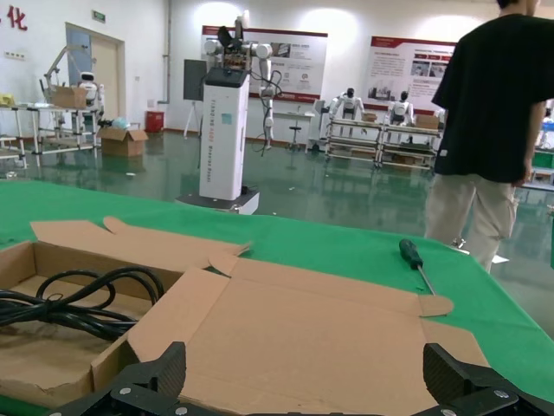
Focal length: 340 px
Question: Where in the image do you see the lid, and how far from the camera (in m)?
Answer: (303, 321), 0.36 m

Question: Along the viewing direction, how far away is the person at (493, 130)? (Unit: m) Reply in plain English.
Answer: The distance between the lens and the person at (493, 130) is 1.40 m.

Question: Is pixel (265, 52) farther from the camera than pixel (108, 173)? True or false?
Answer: false

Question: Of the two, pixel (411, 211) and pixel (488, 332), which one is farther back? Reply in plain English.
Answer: Measured from the camera, the farther of pixel (411, 211) and pixel (488, 332) is pixel (411, 211).

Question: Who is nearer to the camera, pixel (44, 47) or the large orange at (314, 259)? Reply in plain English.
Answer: I don't see the large orange anywhere in the frame.

